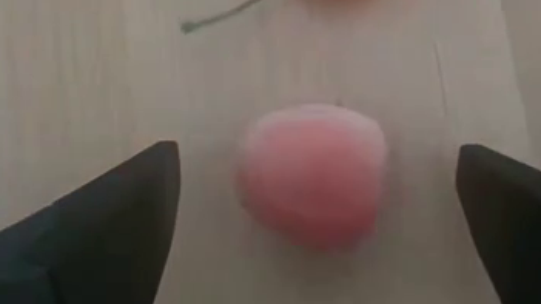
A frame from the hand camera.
> From where the fingers are now, what move reaches the pink berry at 315,152? Give all three directions. Use a full sentence.
Getting the fingertips onto the pink berry at 315,152 requires moving 4 mm left, 9 mm up and 6 mm back.
> How do I get my jaws over to the thin stem at 188,27? Need all three directions. Use a full sentence.
My fingers reach the thin stem at 188,27 once I move 35 mm left, 26 mm up and 32 mm forward.
